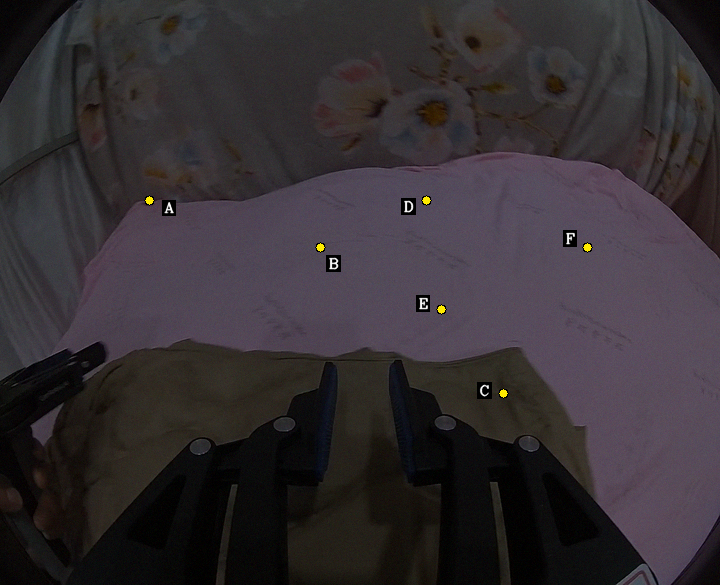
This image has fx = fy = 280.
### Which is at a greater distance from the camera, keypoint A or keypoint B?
keypoint A

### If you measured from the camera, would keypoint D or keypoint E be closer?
keypoint E

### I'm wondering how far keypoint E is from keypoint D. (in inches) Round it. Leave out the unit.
10

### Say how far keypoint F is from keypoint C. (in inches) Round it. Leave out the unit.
14

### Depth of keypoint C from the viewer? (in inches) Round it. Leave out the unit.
6

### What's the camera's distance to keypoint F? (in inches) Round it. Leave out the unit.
13

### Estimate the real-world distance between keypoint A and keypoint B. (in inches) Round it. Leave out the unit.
27

